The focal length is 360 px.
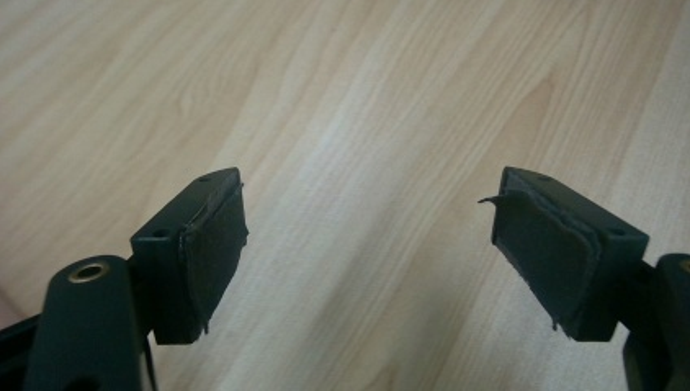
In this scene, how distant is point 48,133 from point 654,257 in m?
0.285

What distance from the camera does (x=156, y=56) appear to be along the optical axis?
0.208 m

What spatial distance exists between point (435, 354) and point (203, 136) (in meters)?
0.143

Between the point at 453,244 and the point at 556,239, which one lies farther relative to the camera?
the point at 453,244

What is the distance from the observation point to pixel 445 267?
132 millimetres

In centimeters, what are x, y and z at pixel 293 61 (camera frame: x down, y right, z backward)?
(-7.2, -2.8, -19.0)

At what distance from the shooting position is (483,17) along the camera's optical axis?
0.184 metres

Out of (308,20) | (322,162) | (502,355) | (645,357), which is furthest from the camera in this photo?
(308,20)

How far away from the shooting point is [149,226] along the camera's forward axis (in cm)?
7.2

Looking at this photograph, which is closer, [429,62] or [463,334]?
[463,334]

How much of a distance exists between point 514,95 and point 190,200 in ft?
0.475

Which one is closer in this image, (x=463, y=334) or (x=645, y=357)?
(x=645, y=357)

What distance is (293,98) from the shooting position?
0.179 meters

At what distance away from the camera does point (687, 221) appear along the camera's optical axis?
127mm

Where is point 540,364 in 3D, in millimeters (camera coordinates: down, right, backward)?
(54, 63, -114)

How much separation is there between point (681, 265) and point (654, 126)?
112mm

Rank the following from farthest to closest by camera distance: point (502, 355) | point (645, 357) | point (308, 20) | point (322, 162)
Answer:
1. point (308, 20)
2. point (322, 162)
3. point (502, 355)
4. point (645, 357)

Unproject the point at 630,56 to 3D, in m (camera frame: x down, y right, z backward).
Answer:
(-0.064, 0.130, -0.161)

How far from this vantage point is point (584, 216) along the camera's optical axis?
73mm

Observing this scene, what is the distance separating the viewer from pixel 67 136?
189mm

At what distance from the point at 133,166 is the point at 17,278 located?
67 mm

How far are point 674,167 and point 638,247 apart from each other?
102 millimetres

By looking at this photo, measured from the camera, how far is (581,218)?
7.3 cm
